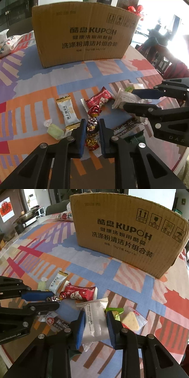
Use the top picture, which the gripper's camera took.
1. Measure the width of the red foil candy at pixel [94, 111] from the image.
Around 0.7 in
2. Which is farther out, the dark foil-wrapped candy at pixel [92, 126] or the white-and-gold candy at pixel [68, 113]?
The white-and-gold candy
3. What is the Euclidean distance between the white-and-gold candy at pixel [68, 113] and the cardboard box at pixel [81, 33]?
Around 6.0 in
